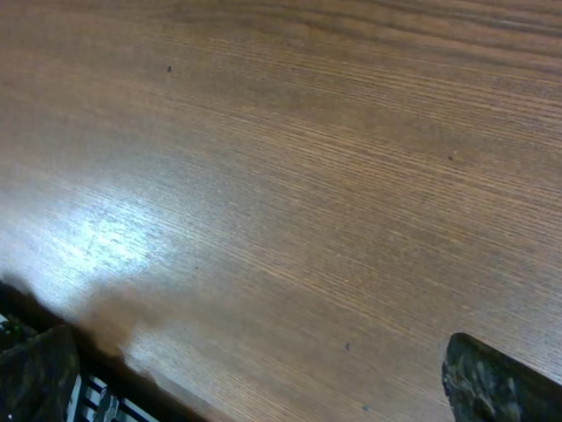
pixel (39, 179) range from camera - 38.9 cm
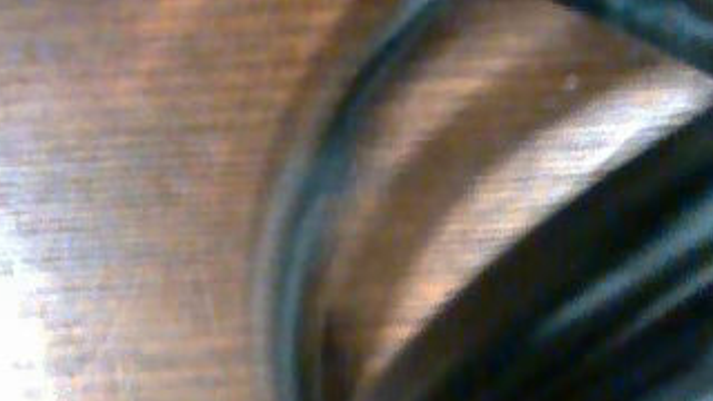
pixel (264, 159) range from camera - 7.6 cm
